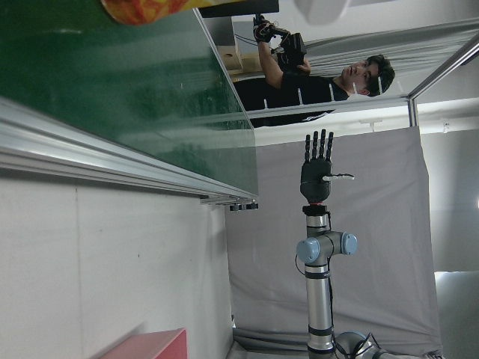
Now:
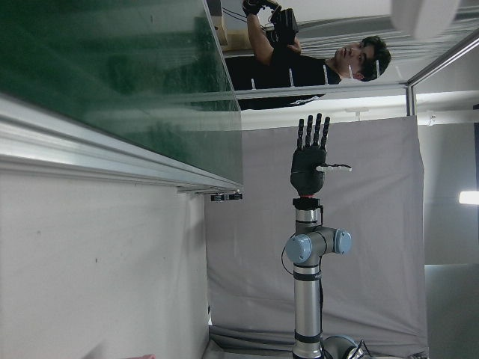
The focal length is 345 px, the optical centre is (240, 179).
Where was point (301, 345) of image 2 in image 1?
[315, 338]
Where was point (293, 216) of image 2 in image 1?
[305, 222]
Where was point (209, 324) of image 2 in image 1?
[233, 327]
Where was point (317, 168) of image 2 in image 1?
[323, 178]
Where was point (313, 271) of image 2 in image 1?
[322, 270]
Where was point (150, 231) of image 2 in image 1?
[178, 236]
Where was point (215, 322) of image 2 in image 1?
[239, 325]
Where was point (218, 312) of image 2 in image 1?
[241, 315]
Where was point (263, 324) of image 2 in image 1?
[282, 325]
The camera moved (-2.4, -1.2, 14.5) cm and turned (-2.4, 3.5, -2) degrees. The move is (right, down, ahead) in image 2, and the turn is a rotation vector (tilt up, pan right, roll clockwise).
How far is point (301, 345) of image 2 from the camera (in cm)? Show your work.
Same point in image 1: (315, 338)
Lens distortion: small
Without the rotation = (315, 338) rotated by (2.4, -3.5, 2) degrees = (287, 321)
Parallax in y = 321 - 345 = -24 px
Pixels from centre = 321 - 179 = 142 px
Depth = (focal length * move down - pixels from centre * move ahead) / parallax = (345 * (-1.2) - 142 * 14.5) / (-24) = (-414 - 2059) / (-24) = -2473 / (-24) = 103.0 cm
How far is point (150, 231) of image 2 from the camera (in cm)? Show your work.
Same point in image 1: (178, 236)
Lens distortion: small
Without the rotation = (178, 236) rotated by (2.4, -3.5, 2) degrees = (155, 219)
Parallax in y = 219 - 231 = -12 px
Pixels from centre = 219 - 179 = 40 px
Depth = (focal length * move down - pixels from centre * move ahead) / parallax = (345 * (-1.2) - 40 * 14.5) / (-12) = (-414 - 580) / (-12) = -994 / (-12) = 82.8 cm
